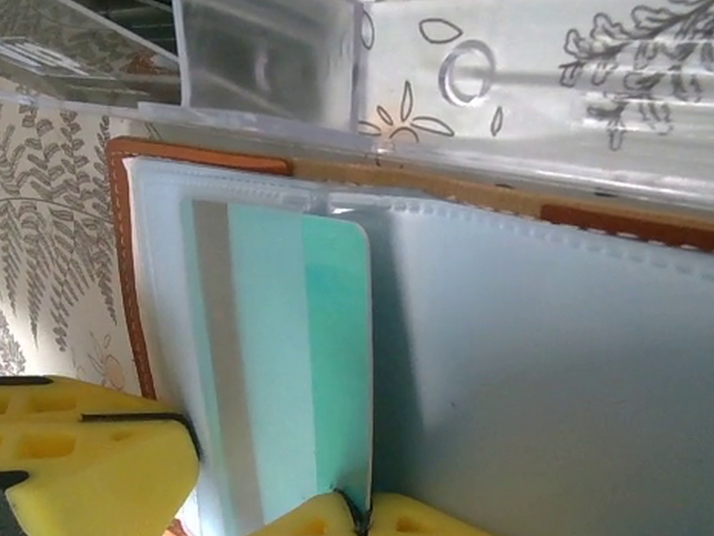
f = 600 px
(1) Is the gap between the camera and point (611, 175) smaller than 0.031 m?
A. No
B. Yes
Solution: A. No
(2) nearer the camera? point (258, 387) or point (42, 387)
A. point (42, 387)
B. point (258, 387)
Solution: B. point (258, 387)
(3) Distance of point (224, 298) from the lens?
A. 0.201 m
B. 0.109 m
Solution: B. 0.109 m
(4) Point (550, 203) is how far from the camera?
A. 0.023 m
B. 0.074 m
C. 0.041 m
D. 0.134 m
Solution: B. 0.074 m
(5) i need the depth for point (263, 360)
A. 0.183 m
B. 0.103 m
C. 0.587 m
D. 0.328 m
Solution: B. 0.103 m
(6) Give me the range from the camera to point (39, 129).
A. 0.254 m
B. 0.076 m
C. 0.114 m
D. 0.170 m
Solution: D. 0.170 m
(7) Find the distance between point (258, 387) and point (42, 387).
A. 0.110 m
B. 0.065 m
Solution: B. 0.065 m
